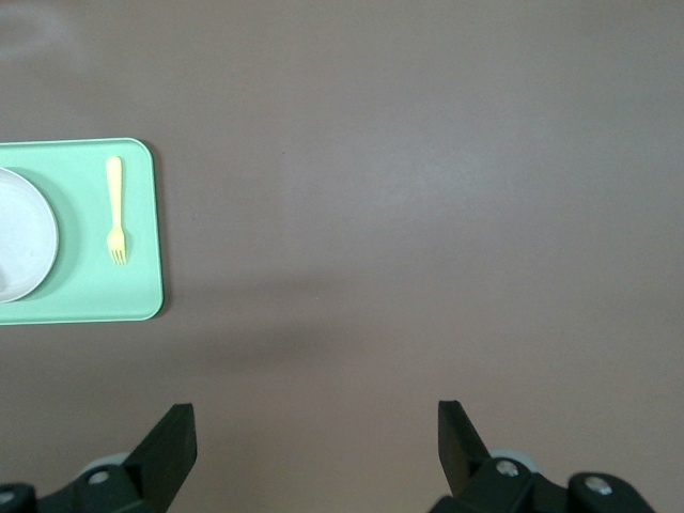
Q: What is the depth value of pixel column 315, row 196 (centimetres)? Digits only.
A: 59.5
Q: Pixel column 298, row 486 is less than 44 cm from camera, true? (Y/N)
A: N
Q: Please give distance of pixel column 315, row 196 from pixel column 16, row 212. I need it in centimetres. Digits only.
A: 44.1
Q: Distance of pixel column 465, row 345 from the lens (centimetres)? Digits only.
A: 60.8
